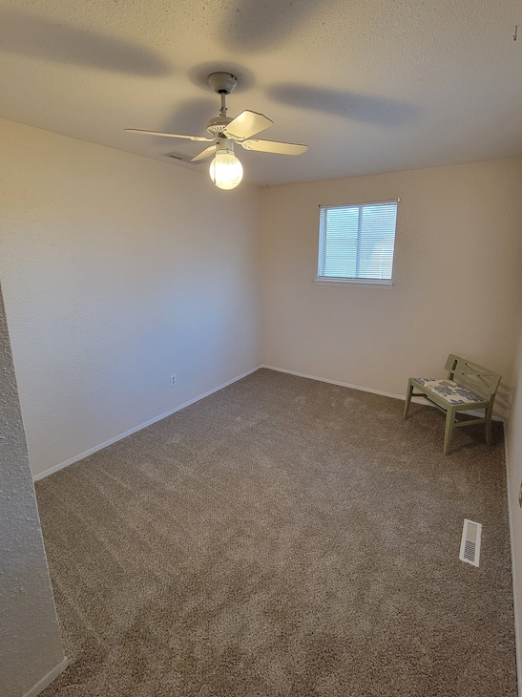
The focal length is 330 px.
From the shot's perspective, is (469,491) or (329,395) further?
(329,395)

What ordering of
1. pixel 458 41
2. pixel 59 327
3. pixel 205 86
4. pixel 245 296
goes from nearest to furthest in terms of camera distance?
pixel 458 41, pixel 205 86, pixel 59 327, pixel 245 296

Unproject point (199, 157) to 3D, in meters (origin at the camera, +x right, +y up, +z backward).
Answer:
(-0.35, 1.11, -1.82)

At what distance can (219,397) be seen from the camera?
3731 mm

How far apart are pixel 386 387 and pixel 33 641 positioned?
10.8 feet

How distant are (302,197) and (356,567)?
11.4 ft

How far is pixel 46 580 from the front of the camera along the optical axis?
129cm

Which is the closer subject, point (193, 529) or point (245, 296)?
point (193, 529)

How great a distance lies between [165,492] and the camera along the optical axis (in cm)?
232

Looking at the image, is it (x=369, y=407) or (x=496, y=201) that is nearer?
(x=496, y=201)

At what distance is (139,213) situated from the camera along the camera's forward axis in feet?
9.05

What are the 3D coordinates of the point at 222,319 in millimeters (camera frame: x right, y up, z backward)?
(-434, 354, -3813)

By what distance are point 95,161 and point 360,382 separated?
3315mm

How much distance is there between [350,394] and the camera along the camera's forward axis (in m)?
3.71

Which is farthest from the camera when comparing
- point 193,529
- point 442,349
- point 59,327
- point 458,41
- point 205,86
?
point 442,349

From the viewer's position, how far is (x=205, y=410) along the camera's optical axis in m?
3.45

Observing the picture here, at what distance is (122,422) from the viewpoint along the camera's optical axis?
9.81 feet

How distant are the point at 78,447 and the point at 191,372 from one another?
4.00ft

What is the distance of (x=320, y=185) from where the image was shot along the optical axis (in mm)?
3523

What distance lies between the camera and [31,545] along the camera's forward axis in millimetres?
1232

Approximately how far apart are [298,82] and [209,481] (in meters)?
2.45

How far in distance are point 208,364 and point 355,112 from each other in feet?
9.05

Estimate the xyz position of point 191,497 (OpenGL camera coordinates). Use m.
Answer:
(-0.45, -0.98, -2.26)
